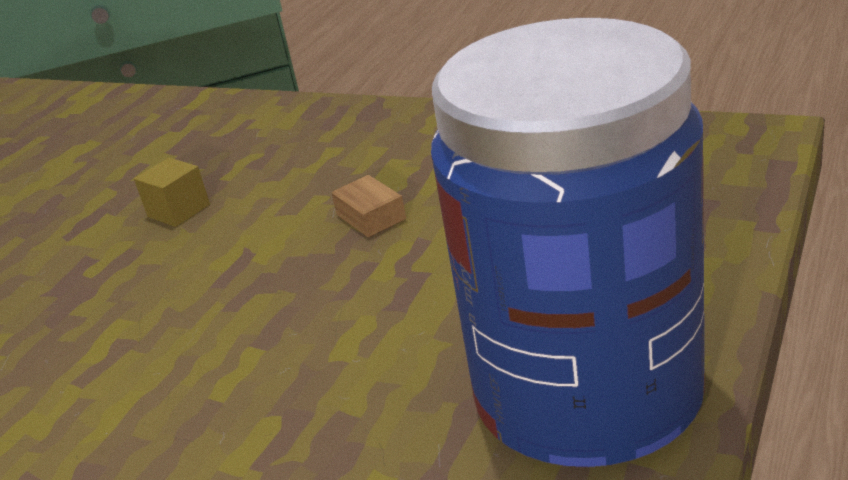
measured depth of the block located at <369, 205>: 0.429 m
nearest pick (the jar located at <576, 235>, the cube located at <172, 191>): the jar
measured depth of pixel <581, 419>: 0.286 m
